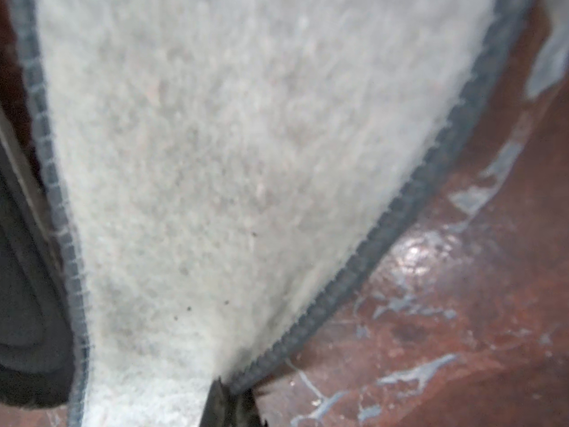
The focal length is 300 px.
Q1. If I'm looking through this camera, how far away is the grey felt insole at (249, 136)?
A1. 2.5 inches

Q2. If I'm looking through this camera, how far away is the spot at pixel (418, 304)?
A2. 3.4 inches

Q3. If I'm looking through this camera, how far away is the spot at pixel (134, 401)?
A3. 3.6 inches

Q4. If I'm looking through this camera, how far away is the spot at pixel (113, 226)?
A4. 2.7 inches

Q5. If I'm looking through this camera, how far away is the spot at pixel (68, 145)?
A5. 2.4 inches

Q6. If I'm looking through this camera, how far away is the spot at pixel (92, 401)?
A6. 3.6 inches

